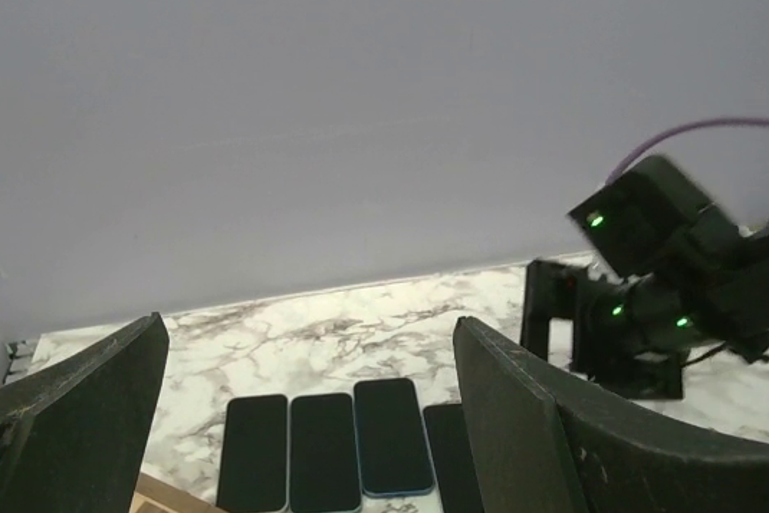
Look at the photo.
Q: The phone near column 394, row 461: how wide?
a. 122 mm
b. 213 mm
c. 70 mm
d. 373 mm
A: c
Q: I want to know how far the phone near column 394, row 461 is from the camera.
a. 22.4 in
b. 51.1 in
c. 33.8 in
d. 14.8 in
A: a
